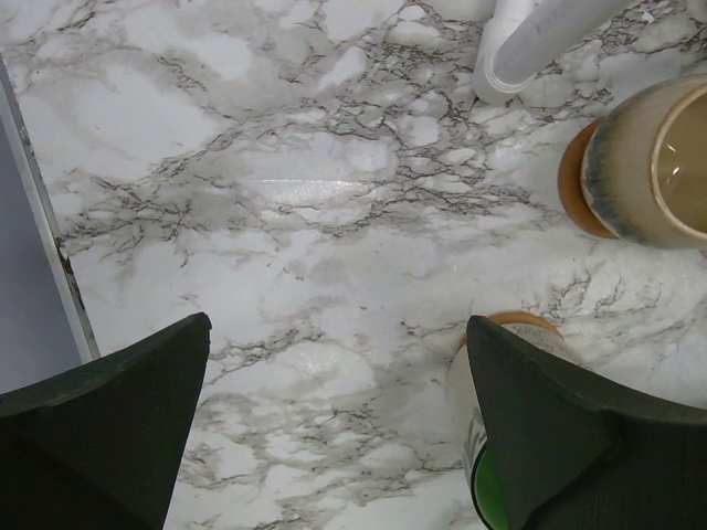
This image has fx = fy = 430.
**From the tips of the fingers, how far is it to the mug near 632,182, in metres? A rough figure will do. Leave out the unit.**
0.19

